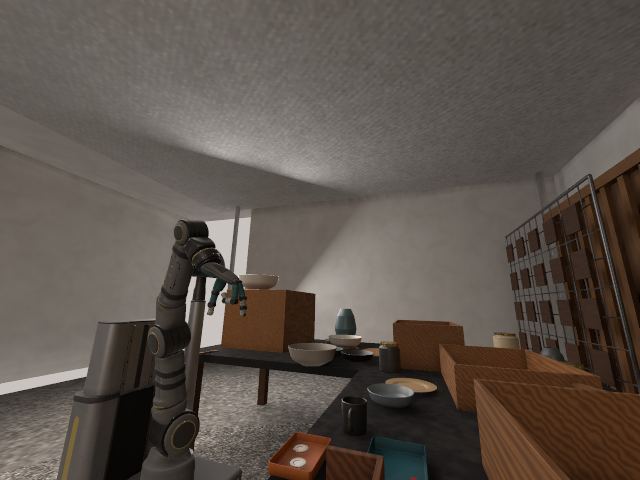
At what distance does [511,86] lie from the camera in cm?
266.7

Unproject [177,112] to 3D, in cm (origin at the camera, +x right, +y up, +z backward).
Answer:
(-169.2, 151.4, -314.1)

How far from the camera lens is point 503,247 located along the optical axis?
175.97 inches

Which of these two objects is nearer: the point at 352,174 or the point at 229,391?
the point at 229,391

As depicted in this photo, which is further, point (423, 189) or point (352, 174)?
point (423, 189)

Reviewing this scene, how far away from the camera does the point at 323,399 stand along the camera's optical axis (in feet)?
11.34

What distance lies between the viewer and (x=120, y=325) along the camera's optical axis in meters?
0.79

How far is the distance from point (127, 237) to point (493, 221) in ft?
23.63

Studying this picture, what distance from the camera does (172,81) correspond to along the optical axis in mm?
2700

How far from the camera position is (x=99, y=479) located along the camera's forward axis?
2.332 ft

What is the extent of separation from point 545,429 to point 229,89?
333.0 cm

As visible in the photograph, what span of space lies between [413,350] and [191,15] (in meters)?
3.04

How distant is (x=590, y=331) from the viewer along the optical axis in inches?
106.93

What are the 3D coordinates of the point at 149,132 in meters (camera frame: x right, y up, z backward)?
(-2.272, 1.433, -3.526)

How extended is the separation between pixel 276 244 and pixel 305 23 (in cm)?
428.5

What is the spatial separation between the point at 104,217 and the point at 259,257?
310.3 centimetres

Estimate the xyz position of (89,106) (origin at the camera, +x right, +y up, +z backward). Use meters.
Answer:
(-2.680, 1.552, -3.076)

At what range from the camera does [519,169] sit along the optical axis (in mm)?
4245

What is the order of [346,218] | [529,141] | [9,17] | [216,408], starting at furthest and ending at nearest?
[346,218] > [529,141] > [216,408] > [9,17]

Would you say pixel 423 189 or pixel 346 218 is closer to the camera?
pixel 423 189

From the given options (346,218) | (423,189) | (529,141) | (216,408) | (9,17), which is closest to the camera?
(9,17)

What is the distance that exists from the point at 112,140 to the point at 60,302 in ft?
9.79

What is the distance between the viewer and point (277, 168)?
438.7 centimetres
